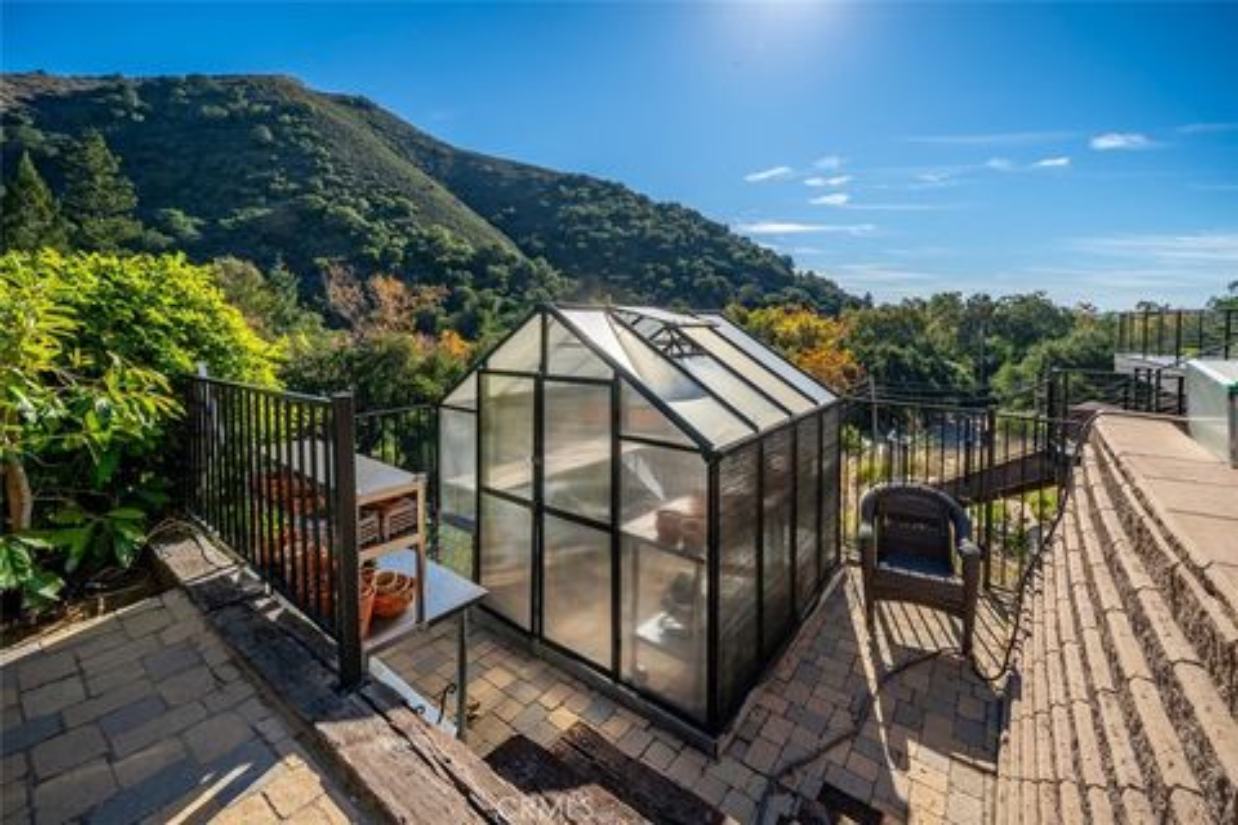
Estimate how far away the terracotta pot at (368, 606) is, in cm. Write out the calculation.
Edge pixels: (368, 566), (367, 638)
Physical span ≈ 29.6 cm
Span in the image = √((368 − 367)² + (638 − 566)²) = 72 px
Focal length ≈ 540 px
Depth = focal length × physical span / span in the image = 540 × 29.6 / 72 = 222.0 cm
